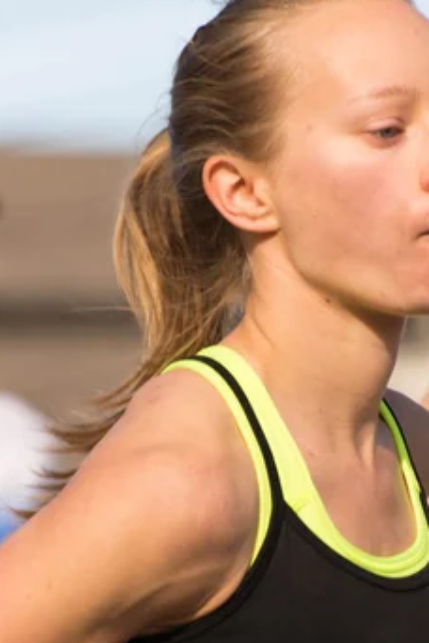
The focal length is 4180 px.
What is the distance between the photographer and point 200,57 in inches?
203

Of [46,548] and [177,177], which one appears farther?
[177,177]

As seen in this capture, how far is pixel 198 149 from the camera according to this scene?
512cm

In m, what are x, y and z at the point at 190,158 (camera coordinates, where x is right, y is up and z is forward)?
(-0.03, 0.20, 5.16)

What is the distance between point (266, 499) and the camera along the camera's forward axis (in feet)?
14.8

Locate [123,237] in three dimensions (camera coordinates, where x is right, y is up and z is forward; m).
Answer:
(-0.12, 0.11, 5.47)

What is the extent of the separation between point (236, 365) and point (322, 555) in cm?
34

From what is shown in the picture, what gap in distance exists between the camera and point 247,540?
4.43m

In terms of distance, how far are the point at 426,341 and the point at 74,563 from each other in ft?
47.2

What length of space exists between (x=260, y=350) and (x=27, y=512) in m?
0.47

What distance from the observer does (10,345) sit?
2177cm

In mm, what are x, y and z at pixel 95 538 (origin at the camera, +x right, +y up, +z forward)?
(-122, -222, 4260)

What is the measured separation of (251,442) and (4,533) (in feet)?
15.0

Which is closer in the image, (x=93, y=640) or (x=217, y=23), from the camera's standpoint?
(x=93, y=640)

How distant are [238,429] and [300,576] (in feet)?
0.67

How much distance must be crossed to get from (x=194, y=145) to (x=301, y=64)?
1.17 ft

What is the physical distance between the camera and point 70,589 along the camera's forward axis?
4251mm

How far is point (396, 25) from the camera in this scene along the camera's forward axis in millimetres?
4809

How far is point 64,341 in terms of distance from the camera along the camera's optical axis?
2171cm

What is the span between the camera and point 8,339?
2182 centimetres
